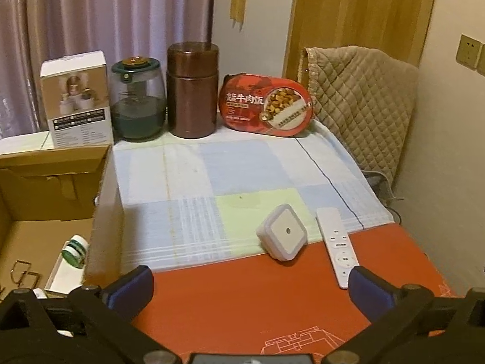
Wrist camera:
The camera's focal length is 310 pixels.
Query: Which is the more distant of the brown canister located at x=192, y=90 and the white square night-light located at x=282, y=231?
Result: the brown canister
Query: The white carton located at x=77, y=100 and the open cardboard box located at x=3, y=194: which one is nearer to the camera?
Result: the open cardboard box
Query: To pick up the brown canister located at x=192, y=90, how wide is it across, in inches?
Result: approx. 4.3 inches
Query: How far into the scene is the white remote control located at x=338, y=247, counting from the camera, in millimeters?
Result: approx. 437 millimeters
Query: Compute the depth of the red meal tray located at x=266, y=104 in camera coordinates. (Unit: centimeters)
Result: approx. 67.3 centimeters
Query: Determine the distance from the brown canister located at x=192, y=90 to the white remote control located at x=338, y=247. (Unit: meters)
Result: approx. 0.413 meters
